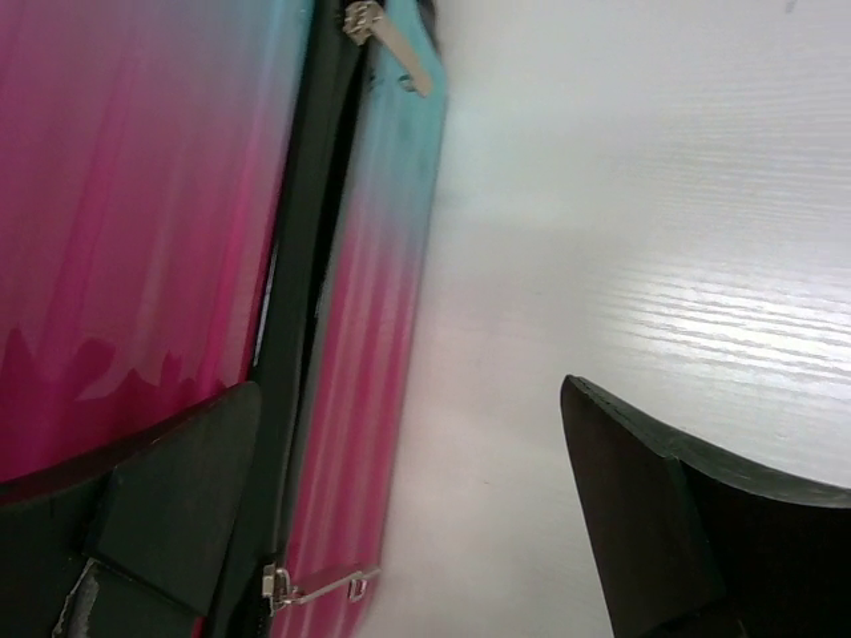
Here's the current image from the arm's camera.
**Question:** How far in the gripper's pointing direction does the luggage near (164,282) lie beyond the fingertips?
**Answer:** Something like 0.010 m.

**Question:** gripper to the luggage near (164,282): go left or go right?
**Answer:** Left for the luggage near (164,282).

